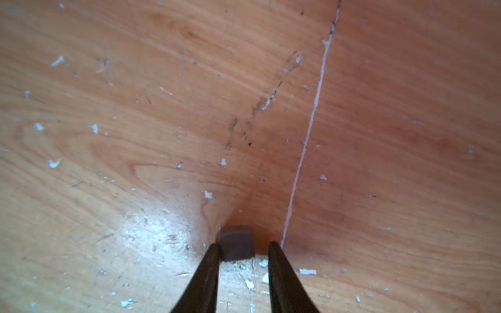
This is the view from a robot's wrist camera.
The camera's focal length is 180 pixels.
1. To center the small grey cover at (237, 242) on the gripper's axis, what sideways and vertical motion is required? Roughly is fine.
5 mm to the left; 6 mm up
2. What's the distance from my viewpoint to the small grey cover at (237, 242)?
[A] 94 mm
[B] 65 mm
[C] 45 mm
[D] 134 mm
[A]
